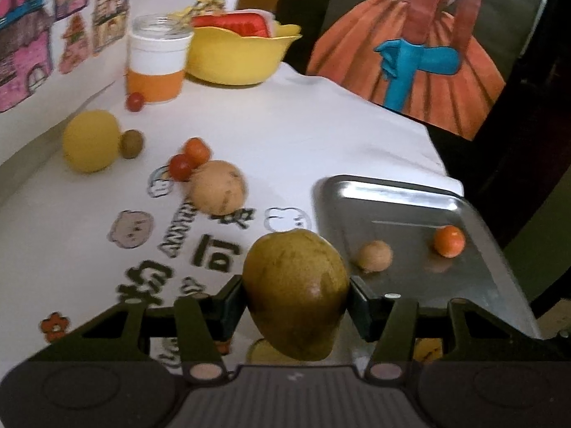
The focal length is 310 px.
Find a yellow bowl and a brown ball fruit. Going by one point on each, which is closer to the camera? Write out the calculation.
Yellow bowl: pixel (220, 56), depth: about 38.5 cm
Brown ball fruit: pixel (218, 188), depth: about 23.3 cm
Comparison: 23.3 < 38.5
Closer: brown ball fruit
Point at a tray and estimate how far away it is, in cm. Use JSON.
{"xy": [358, 211], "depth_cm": 30.8}
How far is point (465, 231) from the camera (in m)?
0.33
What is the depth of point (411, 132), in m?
0.53
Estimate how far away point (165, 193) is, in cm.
25.4
